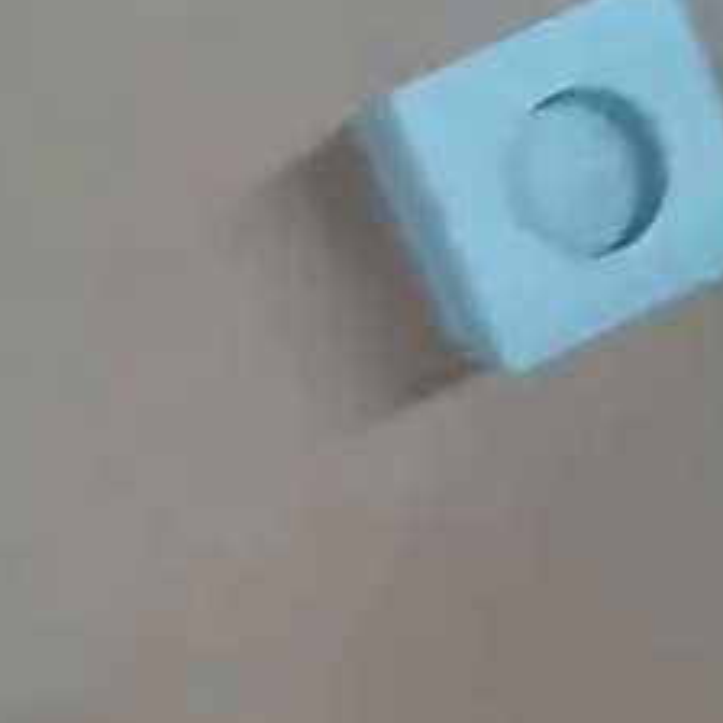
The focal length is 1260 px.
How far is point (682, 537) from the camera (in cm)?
46.0
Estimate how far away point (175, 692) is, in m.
0.45
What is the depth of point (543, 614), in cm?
45.9
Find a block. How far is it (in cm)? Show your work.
Pixel: (560, 175)
Endpoints: (506, 41), (630, 318)
Size in the image = √((630 − 506)² + (318 − 41)²) = 303 px
True size ≈ 8.6 cm
Depth = focal length × true size / size in the image = 1260 × 8.6 / 303 = 35.8 cm
